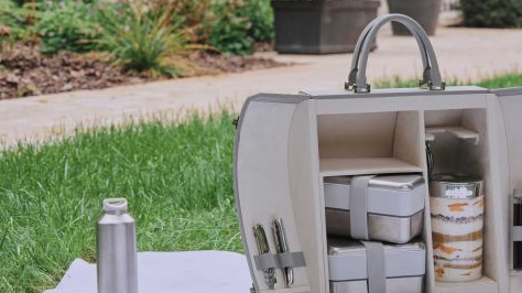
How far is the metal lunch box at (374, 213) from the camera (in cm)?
304.7
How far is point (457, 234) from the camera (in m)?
3.10
